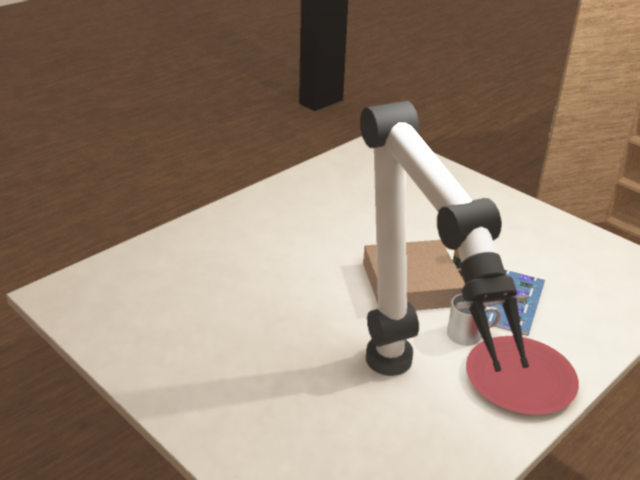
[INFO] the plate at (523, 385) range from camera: 1.58 meters
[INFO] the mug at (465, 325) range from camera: 1.65 meters
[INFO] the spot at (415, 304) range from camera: 1.76 meters
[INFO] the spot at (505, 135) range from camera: 3.90 meters
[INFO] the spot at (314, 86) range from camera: 3.98 meters
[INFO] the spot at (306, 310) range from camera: 1.77 meters
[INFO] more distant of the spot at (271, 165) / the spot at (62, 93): the spot at (62, 93)
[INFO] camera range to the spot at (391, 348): 1.58 meters
